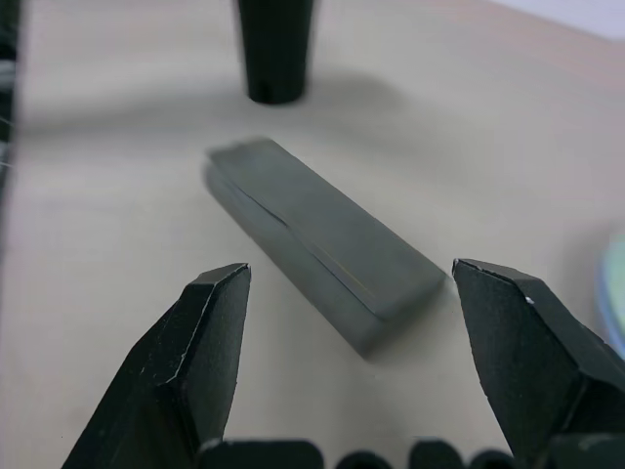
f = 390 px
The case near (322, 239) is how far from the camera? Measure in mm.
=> 180 mm.
